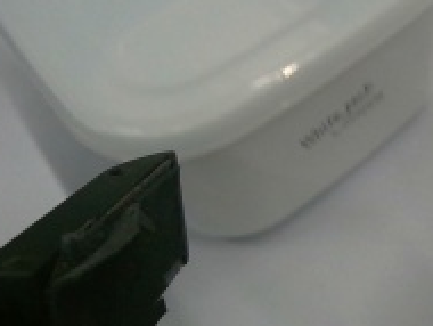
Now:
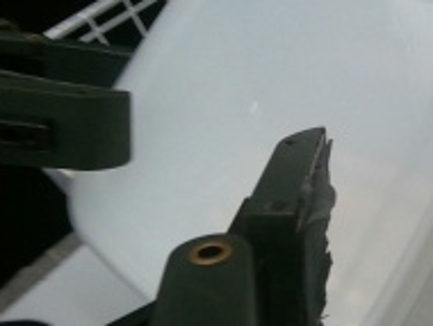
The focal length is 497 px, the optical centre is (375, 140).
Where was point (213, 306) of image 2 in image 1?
on the gripper
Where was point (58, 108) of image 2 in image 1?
moved
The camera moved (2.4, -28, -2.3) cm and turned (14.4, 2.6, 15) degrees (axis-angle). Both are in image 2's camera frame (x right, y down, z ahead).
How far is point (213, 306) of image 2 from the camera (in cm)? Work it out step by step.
Match in image 1: it moves with the camera, so can't triangulate
Depth ~ 5.6 cm
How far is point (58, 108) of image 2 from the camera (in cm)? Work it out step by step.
Match in image 1: it moved, so can't triangulate
Depth ~ 12.5 cm
